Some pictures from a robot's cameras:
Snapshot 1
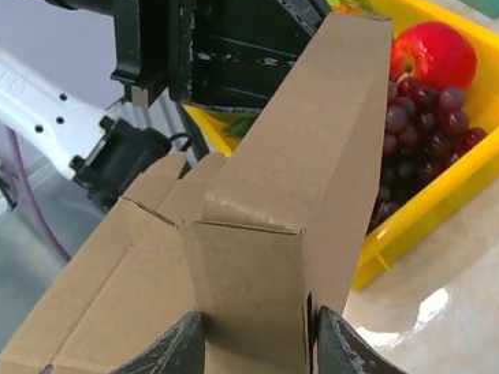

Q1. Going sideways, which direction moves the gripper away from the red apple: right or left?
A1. left

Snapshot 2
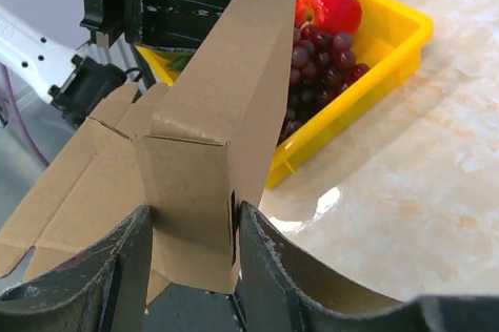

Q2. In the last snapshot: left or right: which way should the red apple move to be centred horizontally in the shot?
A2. left

